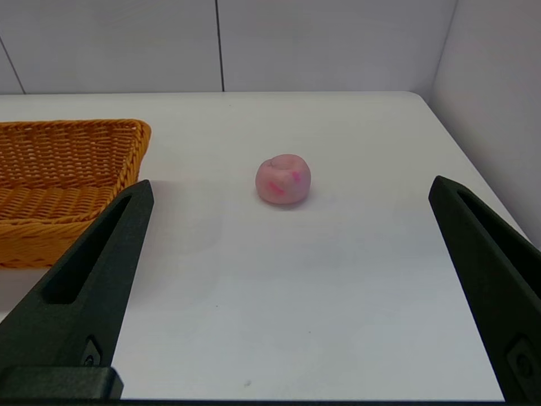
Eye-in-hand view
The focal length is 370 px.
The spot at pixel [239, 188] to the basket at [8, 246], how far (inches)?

9.5in.

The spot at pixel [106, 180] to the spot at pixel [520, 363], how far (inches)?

18.1in.

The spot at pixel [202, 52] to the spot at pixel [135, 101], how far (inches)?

5.8in.

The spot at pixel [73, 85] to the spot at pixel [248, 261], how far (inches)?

21.3in.

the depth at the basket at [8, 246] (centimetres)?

30.5cm.

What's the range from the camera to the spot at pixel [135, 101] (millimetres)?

644mm.

